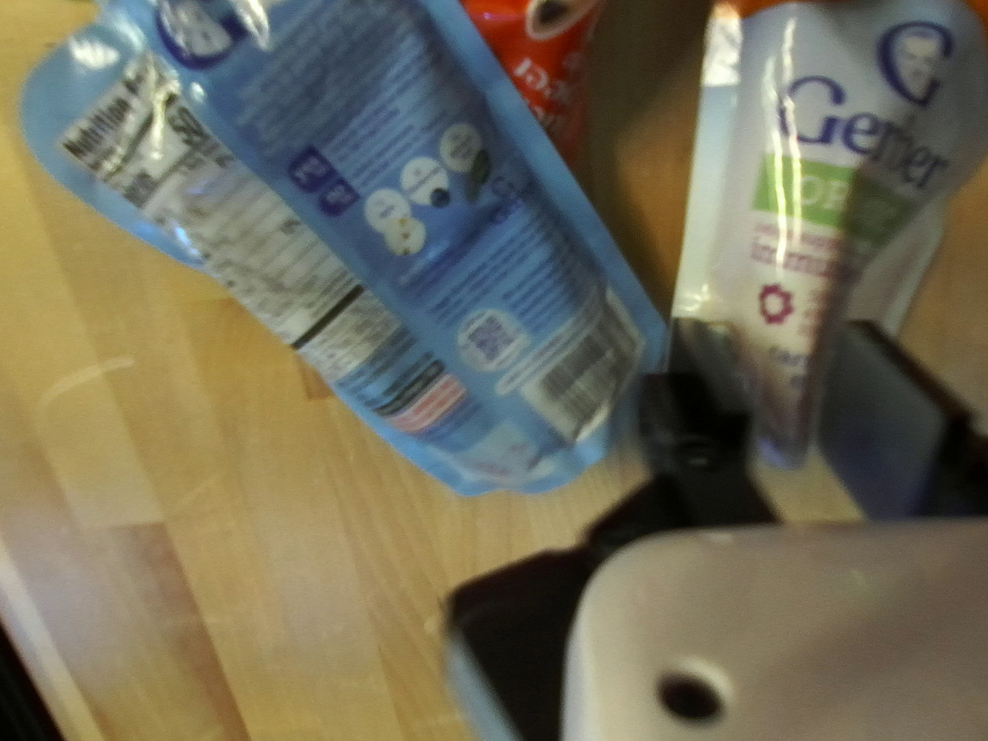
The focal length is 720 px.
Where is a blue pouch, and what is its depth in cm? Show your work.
Location: (300, 137)
Opposite edges: (268, 326), (487, 49)
Span in the image = √((487 − 268)² + (326 − 49)²) = 353 px
Actual span ≈ 6.7 cm
Depth = focal length × actual span / span in the image = 720 × 6.7 / 353 = 13.7 cm
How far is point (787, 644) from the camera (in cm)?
7.5
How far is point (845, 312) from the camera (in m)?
0.153
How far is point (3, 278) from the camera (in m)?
0.191
